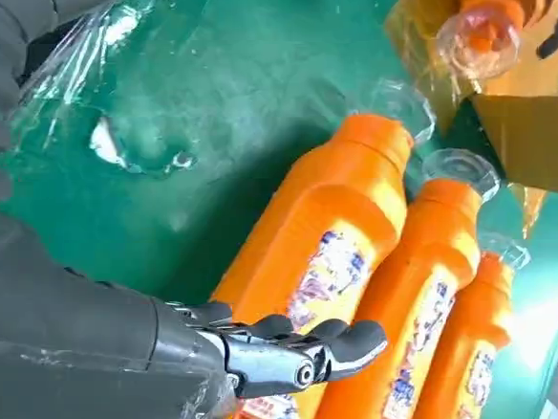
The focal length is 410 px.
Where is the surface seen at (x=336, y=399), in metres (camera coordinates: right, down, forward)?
(0.035, 0.116, 0.249)

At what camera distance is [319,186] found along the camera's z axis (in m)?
0.23

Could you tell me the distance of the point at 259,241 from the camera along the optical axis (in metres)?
0.22

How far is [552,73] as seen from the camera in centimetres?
54.7

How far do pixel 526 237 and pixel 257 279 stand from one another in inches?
18.98

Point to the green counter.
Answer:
[196,127]

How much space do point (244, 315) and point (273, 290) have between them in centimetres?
1.9

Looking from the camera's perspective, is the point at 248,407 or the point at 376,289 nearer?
the point at 248,407

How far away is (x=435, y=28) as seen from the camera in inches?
14.40

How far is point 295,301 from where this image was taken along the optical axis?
0.21 m

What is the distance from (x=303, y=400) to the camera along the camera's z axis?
206mm

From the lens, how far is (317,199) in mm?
229

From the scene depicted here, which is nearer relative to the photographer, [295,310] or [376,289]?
[295,310]

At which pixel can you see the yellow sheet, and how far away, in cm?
[426, 59], 37.1 cm

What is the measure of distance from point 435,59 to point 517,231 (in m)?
0.27

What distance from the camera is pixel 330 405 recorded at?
24.8 cm

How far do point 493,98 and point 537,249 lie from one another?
0.951 feet

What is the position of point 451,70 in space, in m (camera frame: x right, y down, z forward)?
(0.165, -0.133, 0.394)
